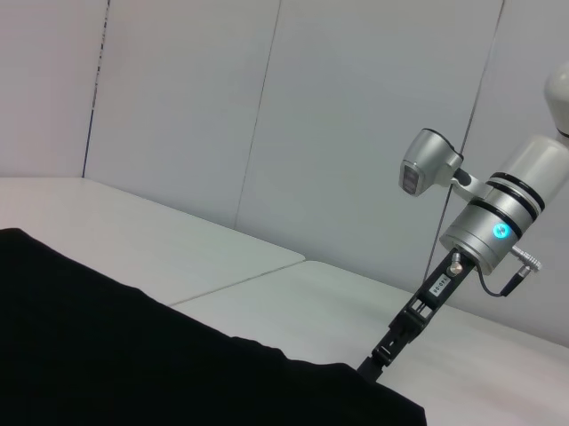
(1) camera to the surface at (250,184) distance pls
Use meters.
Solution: 0.974 m
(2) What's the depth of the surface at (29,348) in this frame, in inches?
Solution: 18.2 in
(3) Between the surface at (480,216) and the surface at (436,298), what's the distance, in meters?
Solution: 0.087 m
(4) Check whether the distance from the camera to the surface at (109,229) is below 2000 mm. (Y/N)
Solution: Y
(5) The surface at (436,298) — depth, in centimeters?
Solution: 48.7 cm
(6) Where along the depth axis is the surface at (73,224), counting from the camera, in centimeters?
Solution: 81.5 cm
